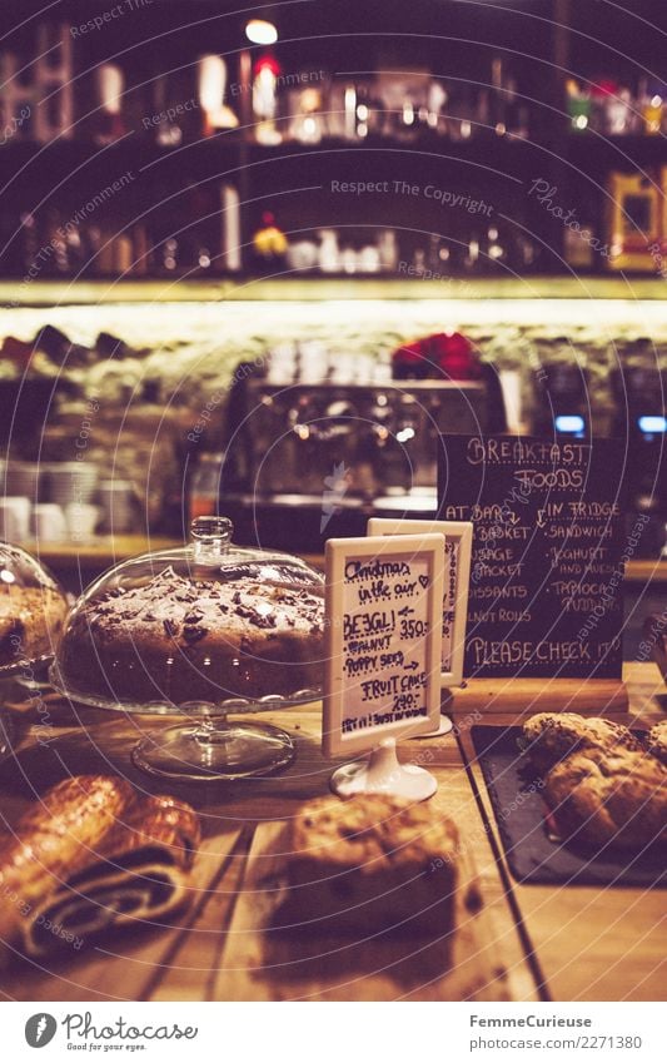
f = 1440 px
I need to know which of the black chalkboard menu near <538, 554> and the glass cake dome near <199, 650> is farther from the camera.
black chalkboard menu

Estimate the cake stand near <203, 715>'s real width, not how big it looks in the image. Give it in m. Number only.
0.313

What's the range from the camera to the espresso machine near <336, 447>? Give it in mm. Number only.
3553

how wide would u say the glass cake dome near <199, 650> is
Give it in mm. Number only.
305

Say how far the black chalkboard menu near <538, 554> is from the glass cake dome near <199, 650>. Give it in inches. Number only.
21.1

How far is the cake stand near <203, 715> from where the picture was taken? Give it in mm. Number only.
1620

